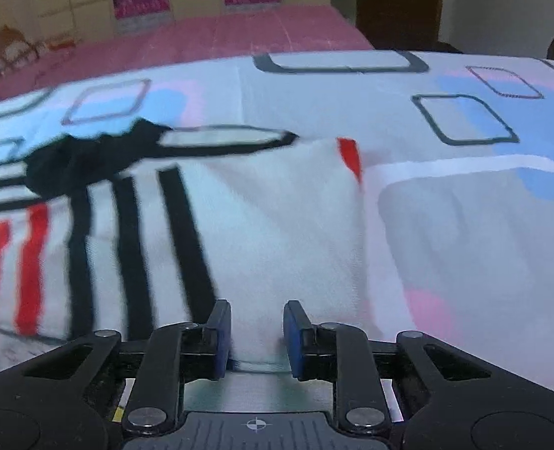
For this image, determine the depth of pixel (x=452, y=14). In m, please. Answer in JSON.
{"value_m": 2.71}

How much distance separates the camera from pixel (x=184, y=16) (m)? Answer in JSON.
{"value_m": 2.18}

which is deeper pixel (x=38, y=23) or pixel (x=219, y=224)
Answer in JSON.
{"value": "pixel (x=38, y=23)"}

